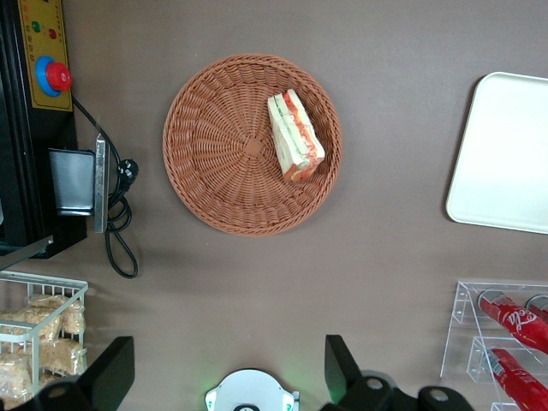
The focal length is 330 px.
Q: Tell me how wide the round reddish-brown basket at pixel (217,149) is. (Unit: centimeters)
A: 28.8 cm wide.
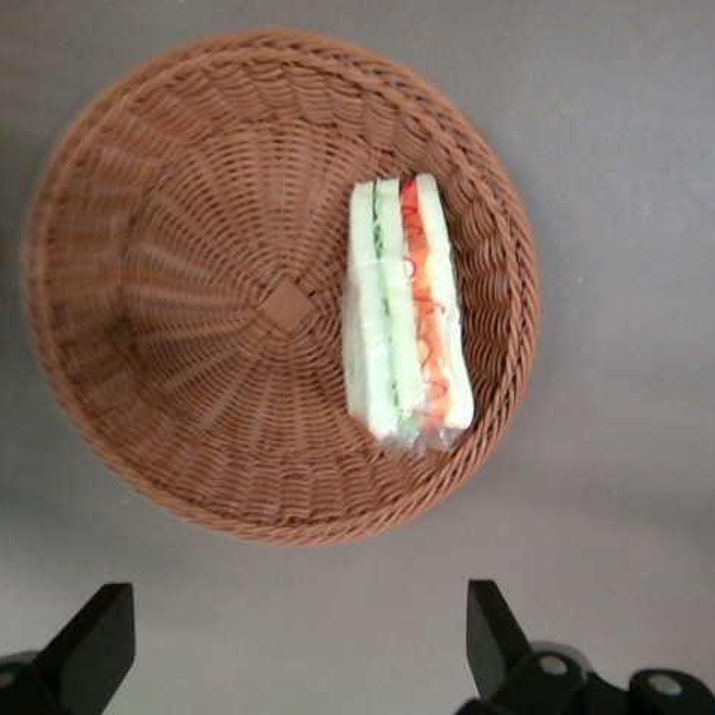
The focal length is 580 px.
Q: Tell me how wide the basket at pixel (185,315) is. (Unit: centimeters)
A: 28.6 cm wide.
